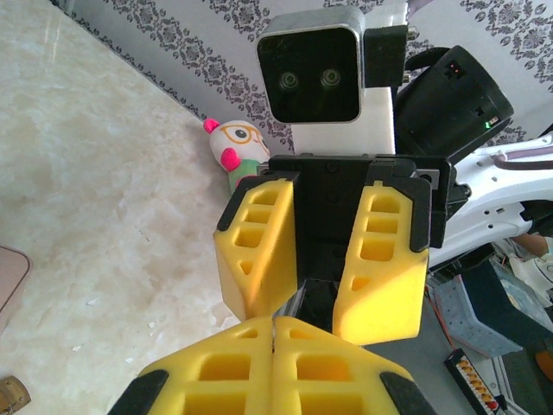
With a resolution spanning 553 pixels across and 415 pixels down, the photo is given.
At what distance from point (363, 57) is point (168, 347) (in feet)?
1.261

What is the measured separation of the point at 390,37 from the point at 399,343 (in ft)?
2.105

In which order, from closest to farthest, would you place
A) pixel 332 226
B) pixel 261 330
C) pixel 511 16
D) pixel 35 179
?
pixel 261 330, pixel 332 226, pixel 35 179, pixel 511 16

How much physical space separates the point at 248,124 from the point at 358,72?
0.536 m

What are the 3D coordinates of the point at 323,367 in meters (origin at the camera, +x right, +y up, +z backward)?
(0.011, -0.034, -0.072)

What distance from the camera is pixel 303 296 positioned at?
0.570 metres

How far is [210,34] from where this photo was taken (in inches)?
27.11

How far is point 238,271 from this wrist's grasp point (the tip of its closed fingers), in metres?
0.030

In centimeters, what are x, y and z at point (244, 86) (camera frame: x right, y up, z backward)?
(-5.7, 26.5, -72.9)

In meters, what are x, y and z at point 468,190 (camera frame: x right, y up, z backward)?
(0.174, 0.017, -0.297)

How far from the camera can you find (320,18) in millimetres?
135

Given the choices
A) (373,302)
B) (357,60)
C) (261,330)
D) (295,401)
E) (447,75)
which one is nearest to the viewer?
(295,401)

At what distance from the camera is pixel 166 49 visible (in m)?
0.734

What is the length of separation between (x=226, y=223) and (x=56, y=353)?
314 millimetres

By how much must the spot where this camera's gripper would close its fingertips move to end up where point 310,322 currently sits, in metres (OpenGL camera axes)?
(0.063, -0.143, -0.447)

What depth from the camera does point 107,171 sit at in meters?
0.505

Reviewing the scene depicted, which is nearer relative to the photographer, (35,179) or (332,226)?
(332,226)

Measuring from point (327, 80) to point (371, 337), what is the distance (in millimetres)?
103

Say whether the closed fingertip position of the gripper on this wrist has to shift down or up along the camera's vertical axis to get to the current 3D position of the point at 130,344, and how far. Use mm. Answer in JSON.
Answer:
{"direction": "down", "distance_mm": 117}

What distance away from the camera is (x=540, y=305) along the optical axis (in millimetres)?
754

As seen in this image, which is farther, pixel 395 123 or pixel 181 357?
pixel 395 123

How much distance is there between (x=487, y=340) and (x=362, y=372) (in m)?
0.846

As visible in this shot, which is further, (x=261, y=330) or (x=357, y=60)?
(x=357, y=60)

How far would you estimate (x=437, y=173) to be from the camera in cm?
16.1

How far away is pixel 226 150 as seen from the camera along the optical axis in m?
0.596

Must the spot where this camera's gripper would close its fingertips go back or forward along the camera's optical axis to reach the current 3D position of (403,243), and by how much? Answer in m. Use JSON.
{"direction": "forward", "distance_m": 0.020}

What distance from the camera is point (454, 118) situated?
0.669ft
